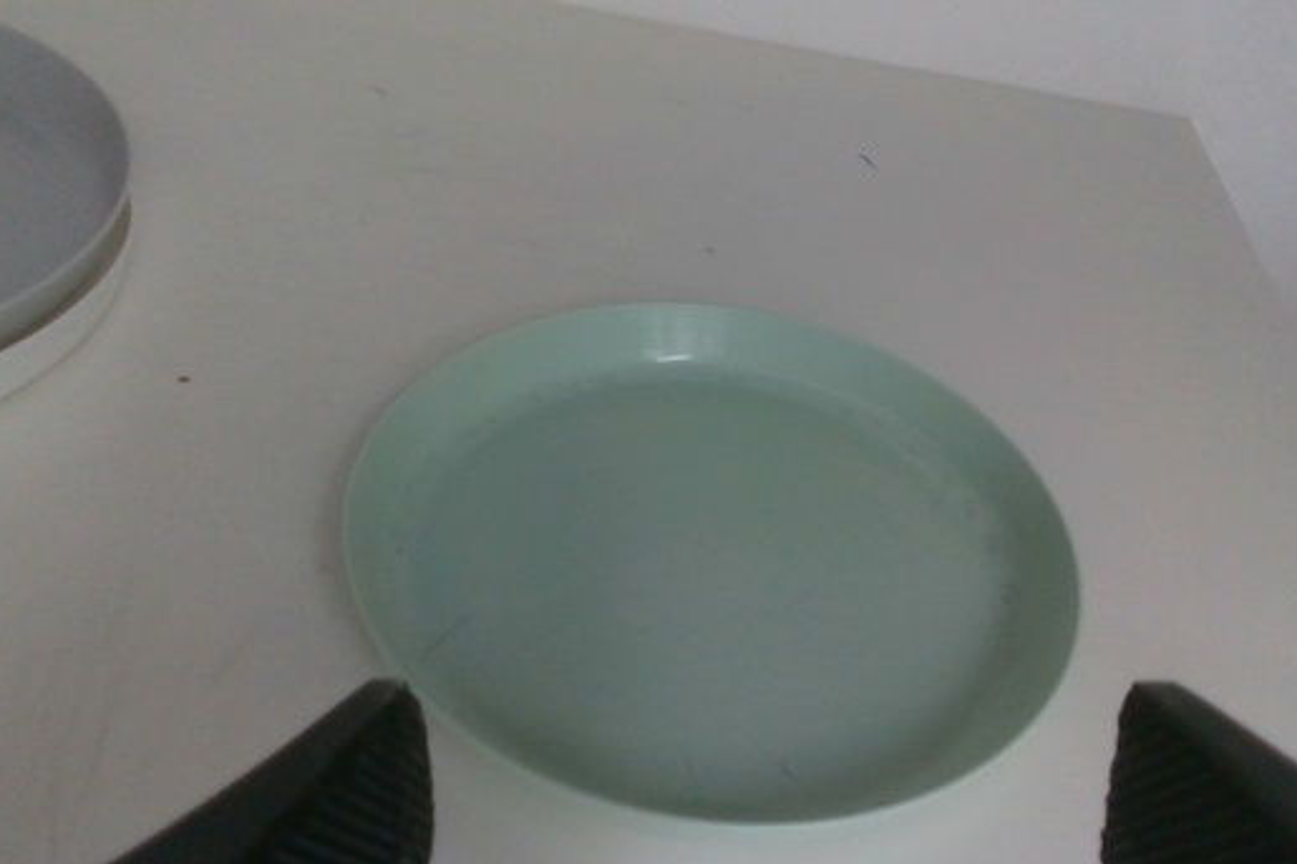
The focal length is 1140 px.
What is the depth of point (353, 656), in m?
0.274
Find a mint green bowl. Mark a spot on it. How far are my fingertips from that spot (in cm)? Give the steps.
Where the fingertips would meet: at (781, 754), depth ≈ 11.9 cm
Mint green bowl: at (708, 542), depth ≈ 31.6 cm
Ahead = object depth - fingertip depth = 31.6 - 11.9 = 19.7 cm
Right of the fingertips ≈ -0.9 cm
Down from the fingertips ≈ -0.6 cm
Distance = √(ahead² + right² + down²) = √(19.7² + (-0.9)² + (-0.6)²) = 19.7 cm
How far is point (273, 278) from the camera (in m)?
0.378
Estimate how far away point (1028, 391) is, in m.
0.396
